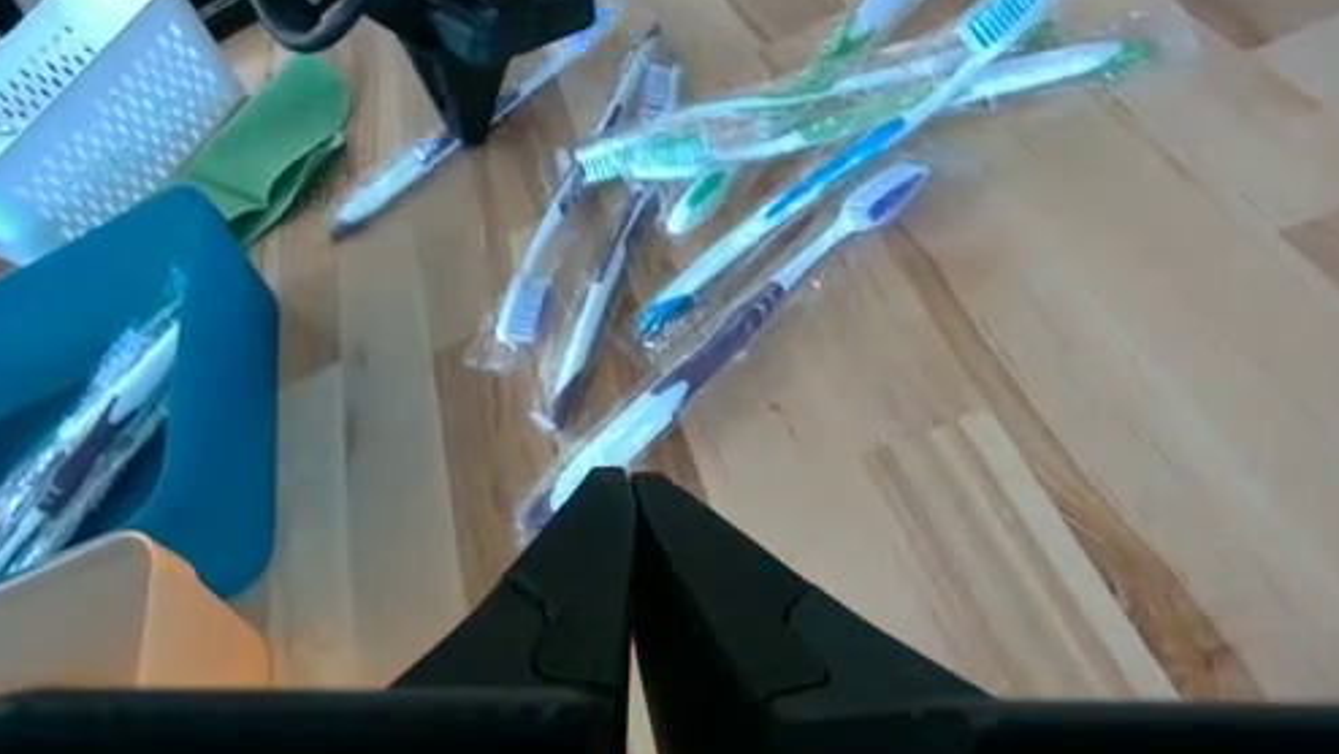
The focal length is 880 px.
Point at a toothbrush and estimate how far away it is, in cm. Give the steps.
Location: (641, 421)
Edge pixels: (524, 531), (917, 166)
Size in pixels = √((917 − 524)² + (531 − 166)²) = 536 px
Physical size ≈ 18.4 cm
Distance from the camera = focal length × physical size / size in pixels = 880 × 18.4 / 536 = 30.2 cm
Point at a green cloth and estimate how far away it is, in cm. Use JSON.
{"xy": [266, 153], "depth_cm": 50.1}
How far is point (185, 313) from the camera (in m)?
0.343
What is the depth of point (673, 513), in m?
0.091
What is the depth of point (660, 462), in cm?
29.3
